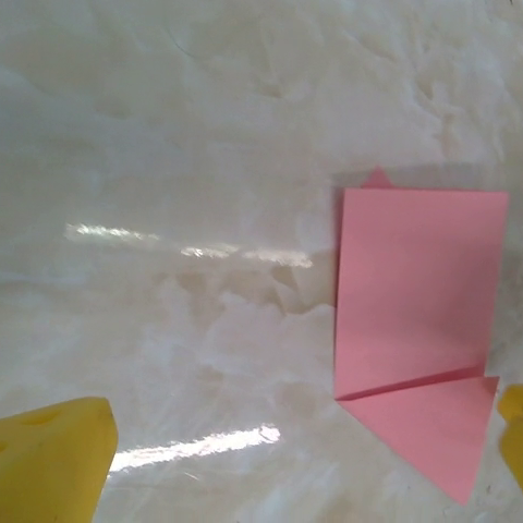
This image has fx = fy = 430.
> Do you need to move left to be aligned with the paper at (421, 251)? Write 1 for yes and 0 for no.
0
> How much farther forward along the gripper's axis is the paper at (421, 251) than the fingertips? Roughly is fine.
about 128 millimetres
